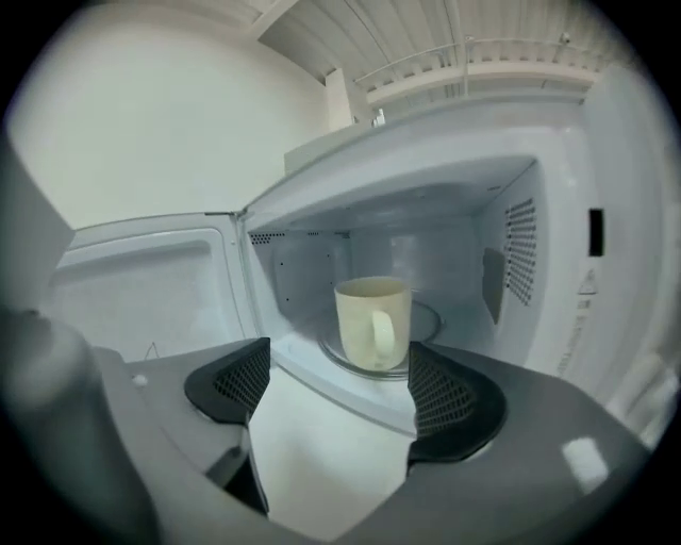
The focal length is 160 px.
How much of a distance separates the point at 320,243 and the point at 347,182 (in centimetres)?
23.9

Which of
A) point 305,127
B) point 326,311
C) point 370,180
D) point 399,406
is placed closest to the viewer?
point 370,180

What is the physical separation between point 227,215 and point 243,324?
14.8 cm

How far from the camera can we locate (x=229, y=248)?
18.3cm

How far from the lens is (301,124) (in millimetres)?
921

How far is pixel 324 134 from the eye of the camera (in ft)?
3.65

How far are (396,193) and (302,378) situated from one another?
0.23 m

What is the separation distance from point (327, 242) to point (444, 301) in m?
0.28

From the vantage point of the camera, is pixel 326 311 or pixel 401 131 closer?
pixel 401 131

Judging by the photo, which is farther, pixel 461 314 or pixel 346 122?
pixel 346 122

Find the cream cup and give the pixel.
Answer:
(374, 323)

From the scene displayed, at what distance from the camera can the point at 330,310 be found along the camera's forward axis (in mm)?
328

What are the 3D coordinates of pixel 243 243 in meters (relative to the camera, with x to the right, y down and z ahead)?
(-0.131, -0.035, 0.197)

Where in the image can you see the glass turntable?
(422,325)

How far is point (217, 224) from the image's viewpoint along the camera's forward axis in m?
0.17

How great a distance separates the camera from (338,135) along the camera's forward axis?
57.3 cm

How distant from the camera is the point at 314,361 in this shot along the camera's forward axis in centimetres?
18.8

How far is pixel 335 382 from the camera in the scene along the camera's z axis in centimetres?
15.1

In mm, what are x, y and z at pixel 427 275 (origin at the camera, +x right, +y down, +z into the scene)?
(188, 14, 321)
